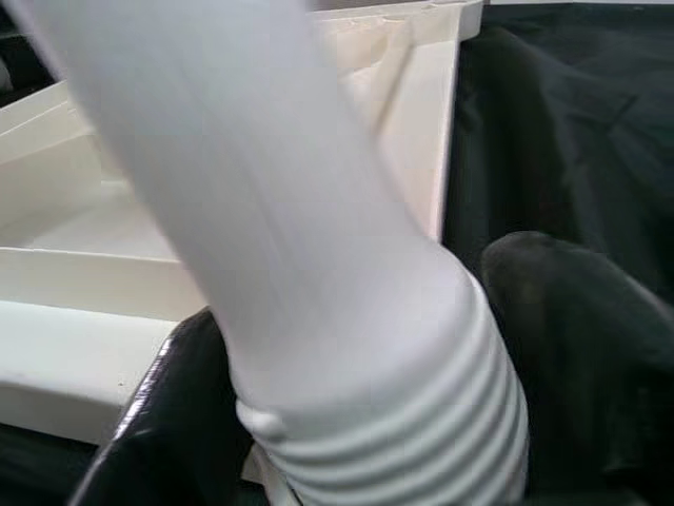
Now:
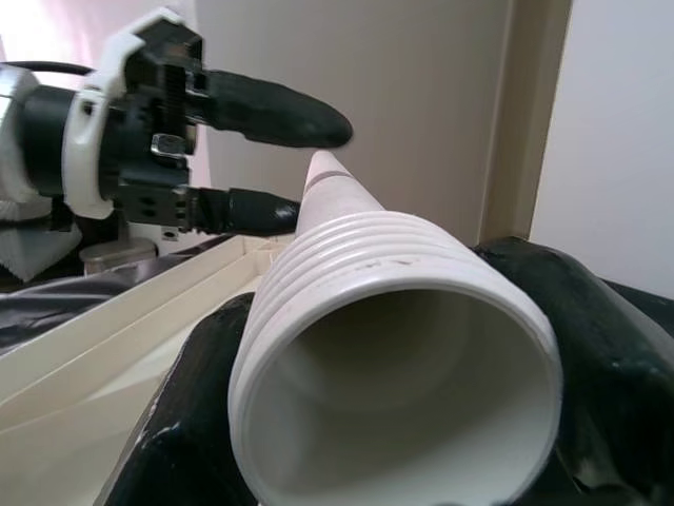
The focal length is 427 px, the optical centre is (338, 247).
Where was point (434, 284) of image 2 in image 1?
moved
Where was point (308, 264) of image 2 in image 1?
moved
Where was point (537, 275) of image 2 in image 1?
on the gripper
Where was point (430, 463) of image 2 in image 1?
out of view
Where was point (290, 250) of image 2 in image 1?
moved
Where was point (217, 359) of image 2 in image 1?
on the gripper
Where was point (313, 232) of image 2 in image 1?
moved
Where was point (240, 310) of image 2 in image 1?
on the gripper
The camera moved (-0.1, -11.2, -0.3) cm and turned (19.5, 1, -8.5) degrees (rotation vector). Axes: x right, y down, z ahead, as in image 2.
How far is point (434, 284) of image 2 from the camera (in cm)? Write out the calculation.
Same point in image 1: it moved, so can't triangulate
Estimated depth ≈ 5.3 cm
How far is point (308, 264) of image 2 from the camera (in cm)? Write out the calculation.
Same point in image 1: it moved, so can't triangulate
Estimated depth ≈ 6.2 cm
